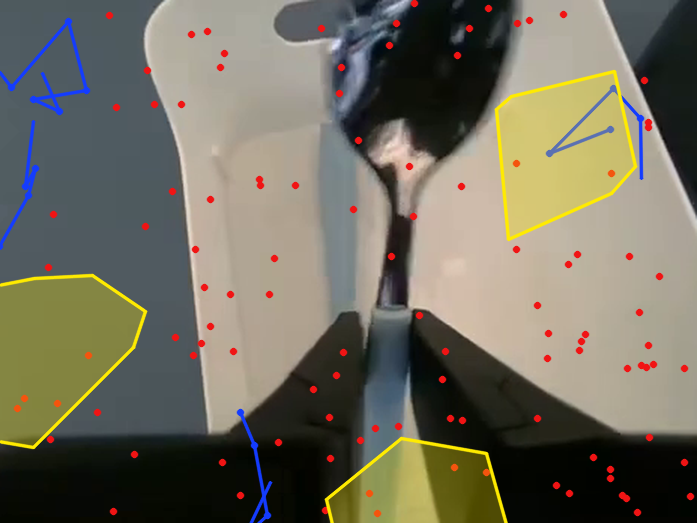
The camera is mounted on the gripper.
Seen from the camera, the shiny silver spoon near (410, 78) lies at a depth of 0.095 metres.
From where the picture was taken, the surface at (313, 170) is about 0.211 metres away.
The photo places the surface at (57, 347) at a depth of 0.194 metres.
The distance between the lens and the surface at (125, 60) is 0.237 metres.
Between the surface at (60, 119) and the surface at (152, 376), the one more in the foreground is the surface at (152, 376).
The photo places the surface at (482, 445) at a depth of 0.063 metres.
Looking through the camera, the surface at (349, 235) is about 0.201 metres away.
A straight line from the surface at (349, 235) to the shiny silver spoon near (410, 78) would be 0.110 metres long.
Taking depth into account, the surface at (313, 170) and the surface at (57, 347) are 0.128 metres apart.
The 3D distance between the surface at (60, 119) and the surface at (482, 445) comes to 0.243 metres.
